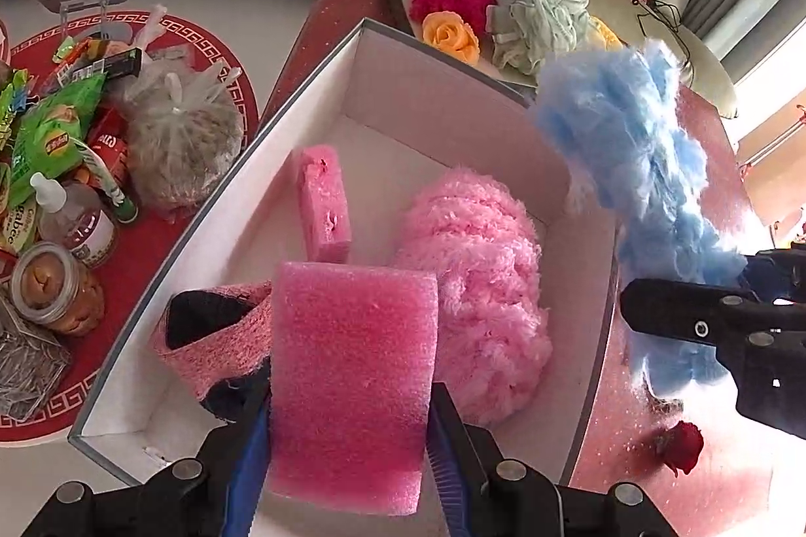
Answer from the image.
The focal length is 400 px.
- Is the breadth of the pink sponge block at (354, 333) smaller than 3 inches? (yes/no)
= Yes
- closest to cam between the pink sponge block at (354, 333) and the white box at (402, 112)?
= pink sponge block
- Depth estimate for the blue fluffy cloth at (606, 109), please. (Unit: inches)
= 3.9
